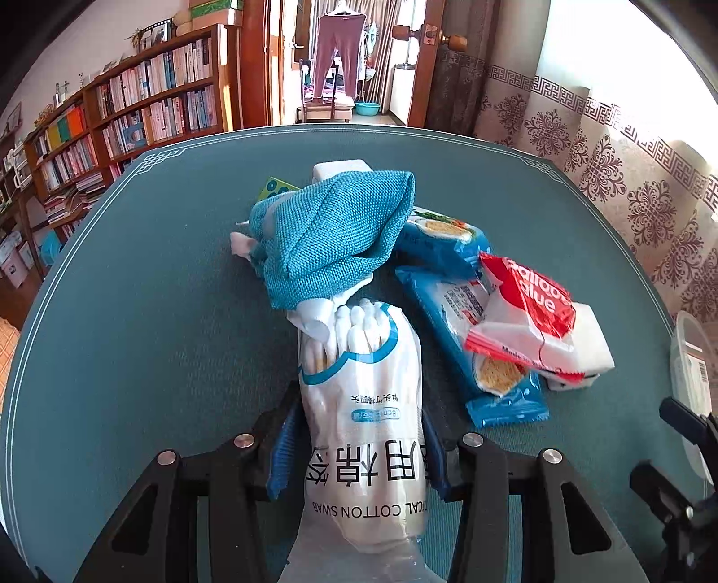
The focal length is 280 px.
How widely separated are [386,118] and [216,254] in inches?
157.56

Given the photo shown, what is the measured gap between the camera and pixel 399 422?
3.14 inches

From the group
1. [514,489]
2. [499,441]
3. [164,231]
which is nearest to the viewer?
[514,489]

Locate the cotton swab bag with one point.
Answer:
(363, 403)

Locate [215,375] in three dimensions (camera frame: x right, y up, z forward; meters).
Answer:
(-0.077, -0.031, 0.128)

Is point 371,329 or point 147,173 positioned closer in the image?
point 371,329

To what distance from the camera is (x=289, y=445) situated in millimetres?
89

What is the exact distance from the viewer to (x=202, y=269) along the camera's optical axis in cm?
16.8

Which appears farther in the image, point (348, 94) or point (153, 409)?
point (348, 94)

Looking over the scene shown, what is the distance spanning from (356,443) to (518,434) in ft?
0.330

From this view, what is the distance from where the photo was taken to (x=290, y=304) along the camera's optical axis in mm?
94

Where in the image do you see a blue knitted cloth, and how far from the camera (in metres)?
(331, 233), 0.089 metres

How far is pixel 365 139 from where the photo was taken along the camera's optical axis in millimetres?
317

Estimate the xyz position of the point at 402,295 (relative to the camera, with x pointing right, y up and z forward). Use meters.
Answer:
(0.025, 0.012, 0.168)

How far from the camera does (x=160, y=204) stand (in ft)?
0.704

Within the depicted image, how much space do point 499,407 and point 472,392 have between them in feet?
0.059

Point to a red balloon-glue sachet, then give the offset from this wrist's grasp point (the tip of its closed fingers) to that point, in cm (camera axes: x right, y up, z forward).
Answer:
(528, 304), offset (7.7, 4.0, -2.0)

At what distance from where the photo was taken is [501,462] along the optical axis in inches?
2.53

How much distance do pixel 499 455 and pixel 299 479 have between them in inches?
3.25

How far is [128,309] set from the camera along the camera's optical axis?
0.473 feet
